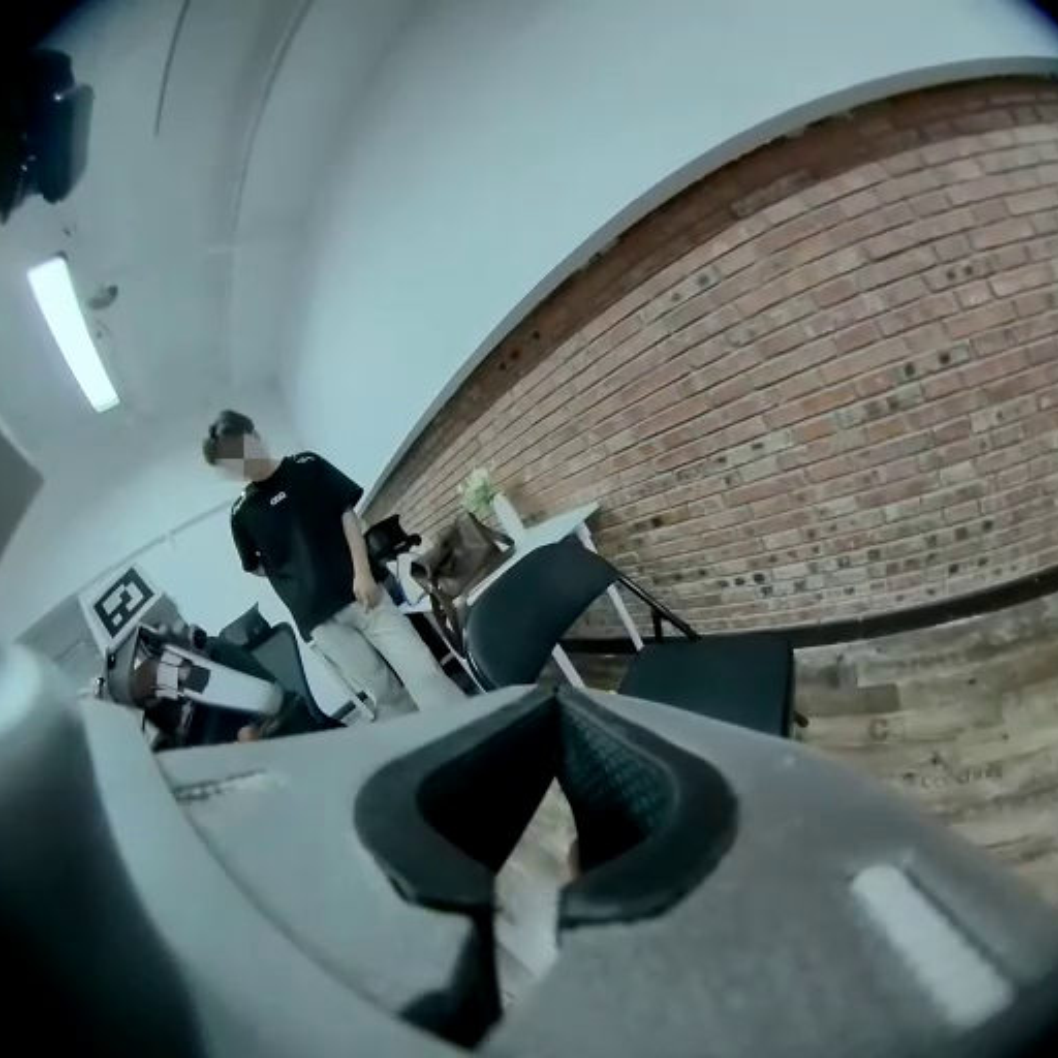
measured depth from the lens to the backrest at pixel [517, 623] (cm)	59.4
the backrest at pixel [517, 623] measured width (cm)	17.6
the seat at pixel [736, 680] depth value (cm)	53.6
